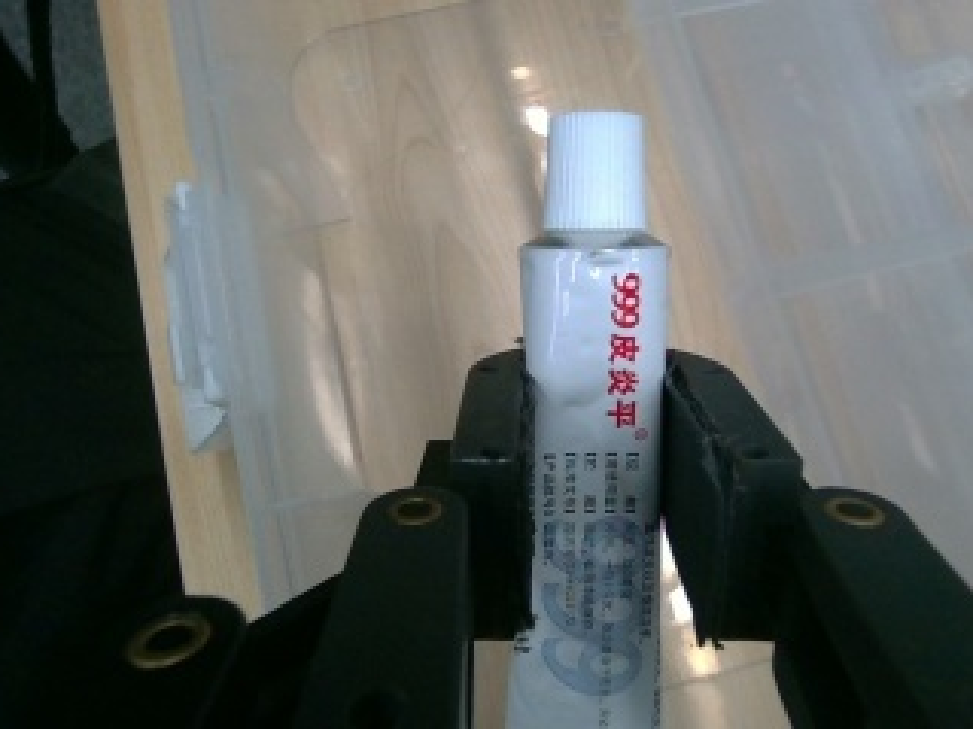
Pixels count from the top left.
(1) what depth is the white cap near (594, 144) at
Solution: 9 cm.
